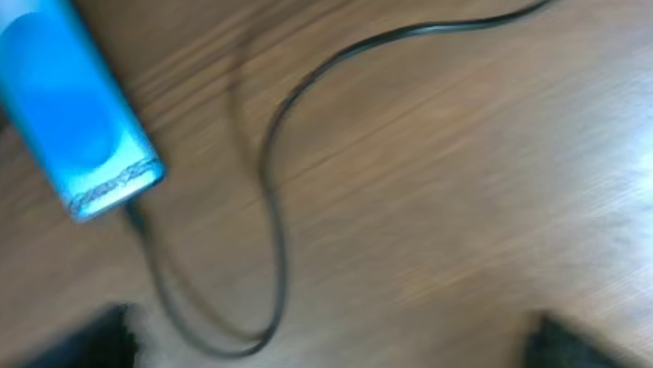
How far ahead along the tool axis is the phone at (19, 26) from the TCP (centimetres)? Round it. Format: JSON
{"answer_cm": 24}

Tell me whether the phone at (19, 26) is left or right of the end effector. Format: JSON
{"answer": "left"}

